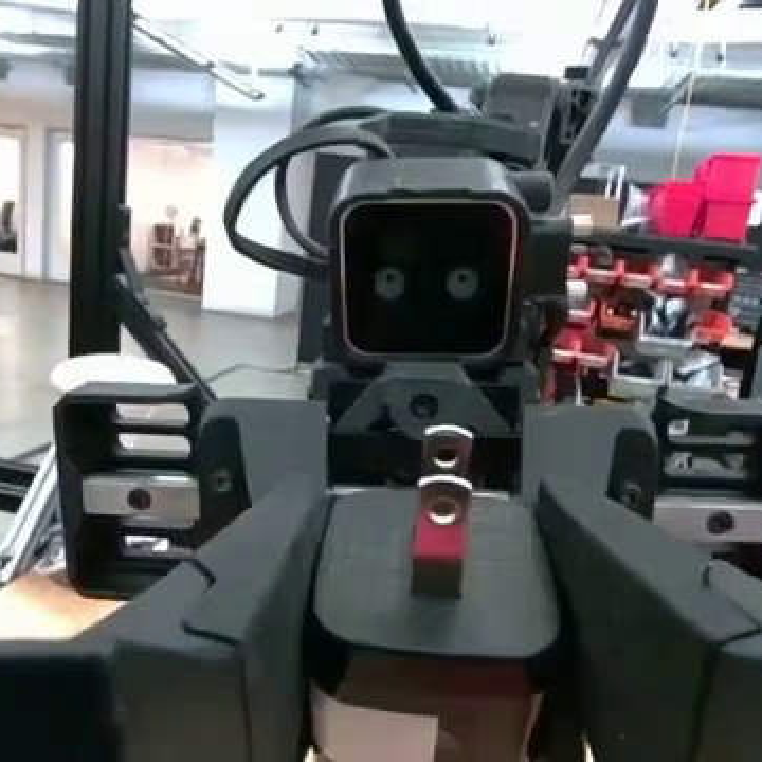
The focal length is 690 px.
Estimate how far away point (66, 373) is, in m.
0.525
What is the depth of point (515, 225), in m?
0.166
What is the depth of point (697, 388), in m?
2.012
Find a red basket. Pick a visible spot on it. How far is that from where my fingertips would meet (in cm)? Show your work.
Where the fingertips would meet: pixel (423, 501), depth: about 10.9 cm
Red basket: pixel (727, 172), depth: about 195.1 cm
Forward = object depth - fingertip depth = 195.1 - 10.9 = 184.2 cm
Right of the fingertips: about 105.1 cm
Down from the fingertips: about -62.7 cm
Total distance = sqrt(forward^2 + right^2 + down^2) = sqrt(184.2^2 + 105.1^2 + (-62.7)^2) = 221.1 cm
